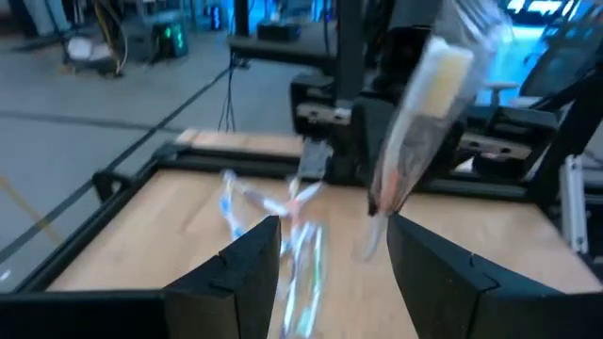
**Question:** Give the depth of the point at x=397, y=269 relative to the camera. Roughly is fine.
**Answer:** ~4 in

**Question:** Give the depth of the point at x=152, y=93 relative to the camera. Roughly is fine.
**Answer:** ~132 in

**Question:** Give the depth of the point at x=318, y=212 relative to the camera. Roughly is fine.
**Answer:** ~20 in

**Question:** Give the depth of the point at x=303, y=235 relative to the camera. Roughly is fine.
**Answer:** ~18 in

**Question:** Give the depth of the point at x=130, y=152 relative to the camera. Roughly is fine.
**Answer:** ~91 in

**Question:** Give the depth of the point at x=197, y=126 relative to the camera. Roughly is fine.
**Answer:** ~106 in

